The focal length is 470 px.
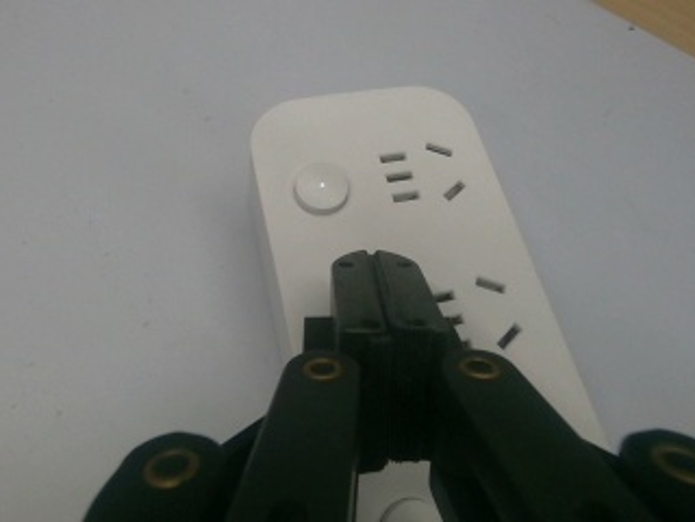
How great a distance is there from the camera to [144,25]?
176mm

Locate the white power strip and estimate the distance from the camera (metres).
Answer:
(381, 218), 0.125 metres

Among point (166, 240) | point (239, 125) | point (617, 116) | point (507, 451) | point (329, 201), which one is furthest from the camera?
point (617, 116)

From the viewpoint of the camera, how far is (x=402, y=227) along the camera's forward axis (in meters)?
0.125

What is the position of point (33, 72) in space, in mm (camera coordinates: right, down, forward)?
(-112, -67, 160)

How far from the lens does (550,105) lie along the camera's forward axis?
19.3cm

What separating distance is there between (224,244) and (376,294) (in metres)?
0.077

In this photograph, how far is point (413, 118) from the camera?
13.9 centimetres

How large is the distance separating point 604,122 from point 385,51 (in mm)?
92

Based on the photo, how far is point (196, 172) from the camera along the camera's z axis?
0.508 ft

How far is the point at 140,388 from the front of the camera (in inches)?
5.01

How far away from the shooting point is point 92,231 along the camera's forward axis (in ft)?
0.465

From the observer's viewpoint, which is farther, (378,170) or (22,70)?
(22,70)

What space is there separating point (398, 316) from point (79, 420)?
9.8cm

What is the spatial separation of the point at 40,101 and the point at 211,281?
91 millimetres

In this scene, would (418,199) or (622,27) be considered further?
(622,27)

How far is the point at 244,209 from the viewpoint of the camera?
153mm

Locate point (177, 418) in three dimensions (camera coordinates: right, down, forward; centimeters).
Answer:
(-4.7, 4.3, 12.6)

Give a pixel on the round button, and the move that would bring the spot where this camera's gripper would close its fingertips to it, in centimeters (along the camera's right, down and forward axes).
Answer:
(320, 188), offset (-0.9, -2.5, 1.0)
